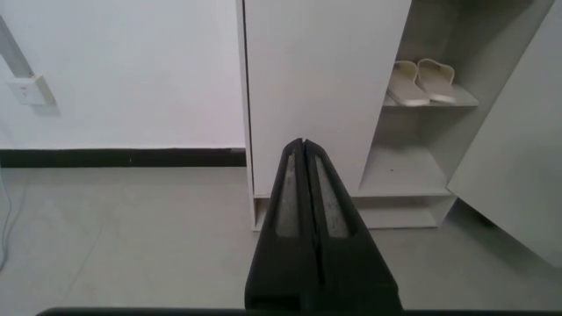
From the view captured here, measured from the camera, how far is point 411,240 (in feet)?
2.25

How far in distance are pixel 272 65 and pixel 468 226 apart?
2.114 ft

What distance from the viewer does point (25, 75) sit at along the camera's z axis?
0.64 meters

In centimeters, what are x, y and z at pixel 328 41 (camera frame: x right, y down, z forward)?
(6.7, -16.5, 39.6)

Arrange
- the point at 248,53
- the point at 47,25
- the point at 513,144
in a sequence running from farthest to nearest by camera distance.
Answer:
the point at 47,25 > the point at 513,144 > the point at 248,53

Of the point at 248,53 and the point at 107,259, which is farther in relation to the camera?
the point at 107,259

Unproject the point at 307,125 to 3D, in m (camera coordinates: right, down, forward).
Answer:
(0.046, -0.060, 0.484)

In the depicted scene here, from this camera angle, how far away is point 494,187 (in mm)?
532

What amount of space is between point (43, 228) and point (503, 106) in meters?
0.99

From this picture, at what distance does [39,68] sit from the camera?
25.37 inches

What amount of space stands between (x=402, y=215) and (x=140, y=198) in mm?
665

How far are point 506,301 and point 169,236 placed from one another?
2.421 ft

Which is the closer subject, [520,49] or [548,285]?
[520,49]

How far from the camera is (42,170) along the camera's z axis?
0.81 m

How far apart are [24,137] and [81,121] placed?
0.569 ft

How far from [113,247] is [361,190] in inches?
22.28

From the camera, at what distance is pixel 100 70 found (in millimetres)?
652

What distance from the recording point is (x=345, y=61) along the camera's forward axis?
0.42 m

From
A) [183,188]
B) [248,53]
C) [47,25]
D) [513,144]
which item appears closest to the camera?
[248,53]

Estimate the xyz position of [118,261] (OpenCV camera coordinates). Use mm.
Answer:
(-352, 217, 623)

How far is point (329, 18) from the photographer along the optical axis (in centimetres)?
37.7

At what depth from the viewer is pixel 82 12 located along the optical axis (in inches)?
22.77

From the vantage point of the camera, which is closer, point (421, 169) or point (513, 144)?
point (513, 144)
